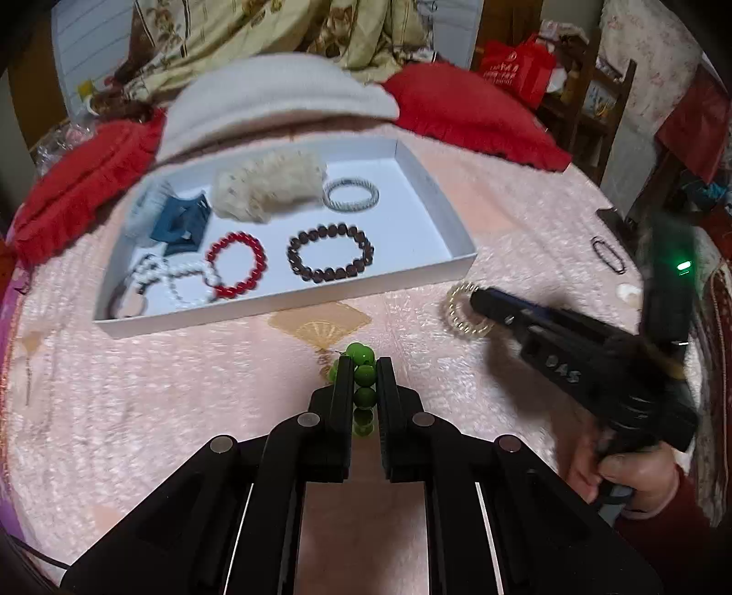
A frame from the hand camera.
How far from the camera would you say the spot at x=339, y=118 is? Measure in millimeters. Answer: 406
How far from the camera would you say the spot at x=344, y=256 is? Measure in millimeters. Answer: 240
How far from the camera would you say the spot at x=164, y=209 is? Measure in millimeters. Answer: 224
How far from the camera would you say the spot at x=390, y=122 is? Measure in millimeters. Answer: 383
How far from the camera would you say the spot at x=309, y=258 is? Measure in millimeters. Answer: 236
